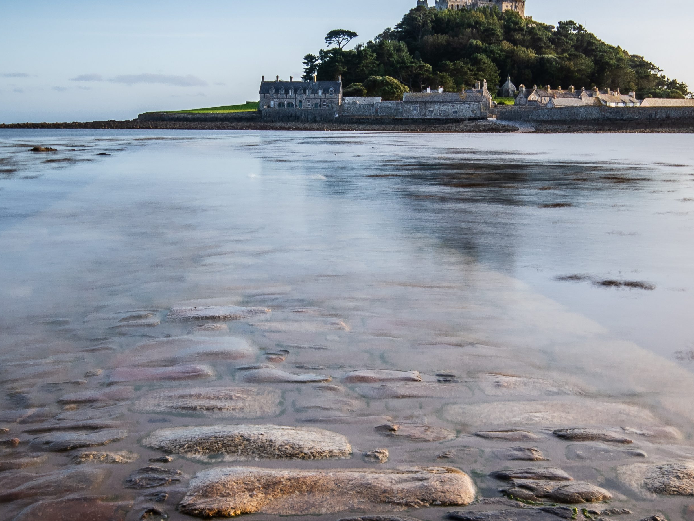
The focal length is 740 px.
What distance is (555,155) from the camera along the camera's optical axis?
39.6 metres

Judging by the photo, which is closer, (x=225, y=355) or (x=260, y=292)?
(x=225, y=355)

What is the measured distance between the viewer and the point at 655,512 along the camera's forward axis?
107 inches

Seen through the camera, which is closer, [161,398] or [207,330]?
[161,398]

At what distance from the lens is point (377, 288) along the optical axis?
7.22 m

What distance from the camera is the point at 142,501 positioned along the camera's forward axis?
119 inches

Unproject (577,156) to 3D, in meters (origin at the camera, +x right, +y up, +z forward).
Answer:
(12.55, 5.71, 39.17)

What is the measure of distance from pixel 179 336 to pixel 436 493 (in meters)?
3.09

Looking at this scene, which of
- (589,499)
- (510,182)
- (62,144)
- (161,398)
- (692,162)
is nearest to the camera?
(589,499)

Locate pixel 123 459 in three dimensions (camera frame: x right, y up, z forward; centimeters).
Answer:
(-95, -88, 342)

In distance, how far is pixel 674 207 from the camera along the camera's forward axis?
1472 cm

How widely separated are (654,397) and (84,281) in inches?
230

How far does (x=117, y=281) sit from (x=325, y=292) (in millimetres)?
2194

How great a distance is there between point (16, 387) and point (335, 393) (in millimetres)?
1816

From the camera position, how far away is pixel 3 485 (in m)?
3.25

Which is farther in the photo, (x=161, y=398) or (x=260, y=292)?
(x=260, y=292)

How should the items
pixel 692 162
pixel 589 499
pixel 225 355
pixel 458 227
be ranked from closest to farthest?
1. pixel 589 499
2. pixel 225 355
3. pixel 458 227
4. pixel 692 162

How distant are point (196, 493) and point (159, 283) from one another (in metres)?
4.89

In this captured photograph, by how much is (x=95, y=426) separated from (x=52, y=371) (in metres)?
1.14

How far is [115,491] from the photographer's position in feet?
10.2

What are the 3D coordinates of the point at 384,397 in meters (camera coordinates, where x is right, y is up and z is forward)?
(0.22, -0.76, 4.14)

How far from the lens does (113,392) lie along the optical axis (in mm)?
4379

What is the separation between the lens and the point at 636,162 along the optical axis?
33385 mm
